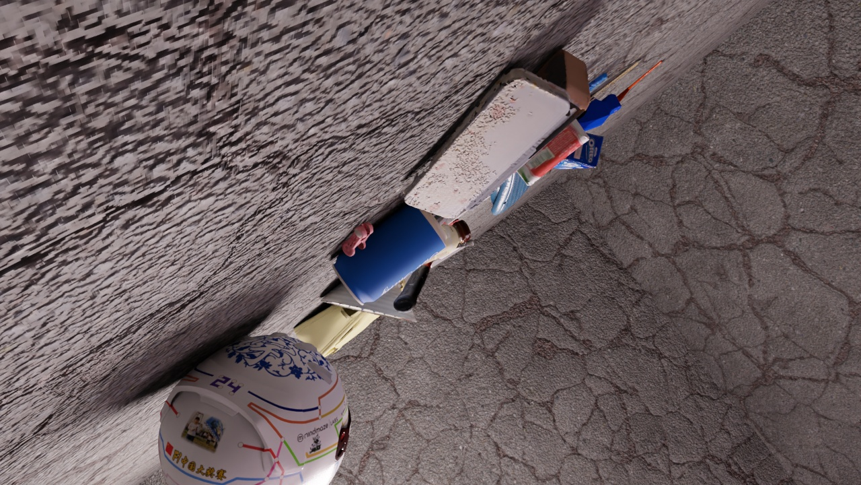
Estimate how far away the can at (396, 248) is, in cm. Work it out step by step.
Opposite edges: (343, 284), (431, 217)
Physical size parallel to the image plane ≈ 14.7 cm
Apparent size = √((431 − 343)² + (284 − 217)²) = 111 px
Focal length ≈ 620 px
Depth = focal length × physical size / apparent size = 620 × 14.7 / 111 = 82.1 cm
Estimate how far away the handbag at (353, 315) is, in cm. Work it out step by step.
Opposite edges: (293, 332), (402, 288)
Physical size parallel to the image plane ≈ 25.1 cm
Apparent size = √((402 − 293)² + (332 − 288)²) = 118 px
Depth = focal length × physical size / apparent size = 620 × 25.1 / 118 = 131.9 cm
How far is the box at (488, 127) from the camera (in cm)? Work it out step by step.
Opposite edges: (415, 207), (579, 59)
Physical size parallel to the image plane ≈ 23.8 cm
Apparent size = √((579 − 415)² + (207 − 59)²) = 221 px
Depth = focal length × physical size / apparent size = 620 × 23.8 / 221 = 66.8 cm
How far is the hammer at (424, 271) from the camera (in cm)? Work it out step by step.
Opposite edges: (469, 240), (401, 311)
Physical size parallel to the image plane ≈ 18.1 cm
Apparent size = √((469 − 401)² + (311 − 240)²) = 98 px
Depth = focal length × physical size / apparent size = 620 × 18.1 / 98 = 114.5 cm
